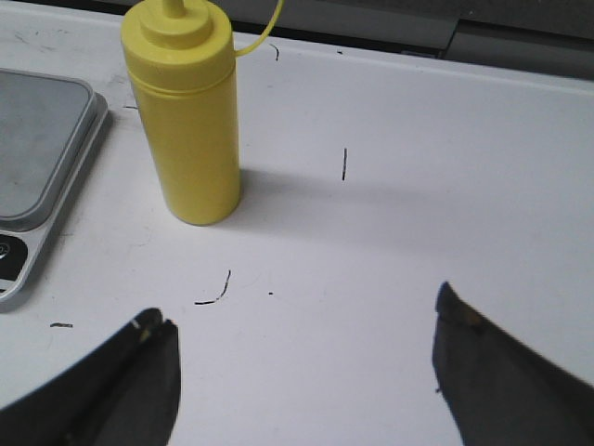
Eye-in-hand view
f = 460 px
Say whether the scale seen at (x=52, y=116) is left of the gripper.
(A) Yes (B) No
A
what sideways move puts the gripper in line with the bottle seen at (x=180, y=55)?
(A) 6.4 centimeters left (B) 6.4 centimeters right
A
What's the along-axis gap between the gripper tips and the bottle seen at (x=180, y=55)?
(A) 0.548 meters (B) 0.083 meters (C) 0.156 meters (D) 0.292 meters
C
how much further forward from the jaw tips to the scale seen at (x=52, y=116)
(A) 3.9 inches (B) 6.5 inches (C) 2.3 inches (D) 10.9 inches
D
